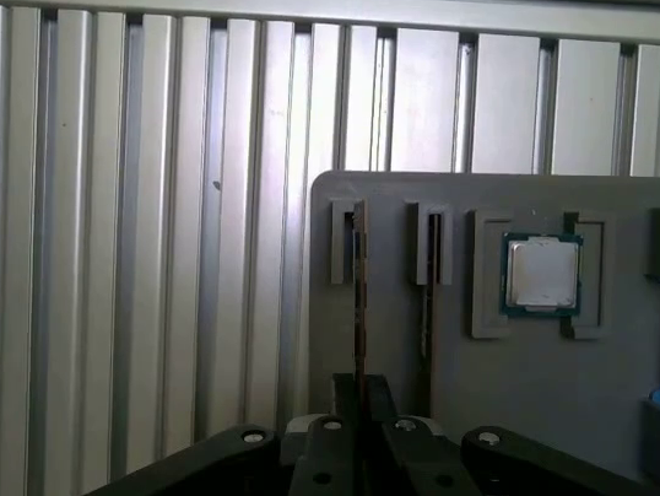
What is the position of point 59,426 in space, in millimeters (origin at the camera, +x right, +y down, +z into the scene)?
(-131, 87, 232)

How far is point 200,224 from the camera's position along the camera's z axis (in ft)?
0.755

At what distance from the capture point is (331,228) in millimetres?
226

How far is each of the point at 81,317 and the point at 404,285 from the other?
0.155 meters

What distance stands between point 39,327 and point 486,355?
8.46 inches

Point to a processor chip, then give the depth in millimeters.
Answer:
(542, 275), 219 millimeters

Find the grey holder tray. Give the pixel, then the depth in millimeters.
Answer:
[507, 383], 233 millimeters

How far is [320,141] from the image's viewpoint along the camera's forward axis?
9.09 inches

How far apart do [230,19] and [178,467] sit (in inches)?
8.02

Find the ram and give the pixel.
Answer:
[360, 296]

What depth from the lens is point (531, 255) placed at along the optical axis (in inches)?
8.59

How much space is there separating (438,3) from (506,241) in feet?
0.387

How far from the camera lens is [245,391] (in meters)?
0.235

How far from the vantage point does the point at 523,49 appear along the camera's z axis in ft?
0.762

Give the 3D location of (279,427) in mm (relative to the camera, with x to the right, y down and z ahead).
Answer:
(-25, 87, 235)

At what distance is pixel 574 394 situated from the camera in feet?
0.771

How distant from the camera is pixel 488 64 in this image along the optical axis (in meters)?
0.232
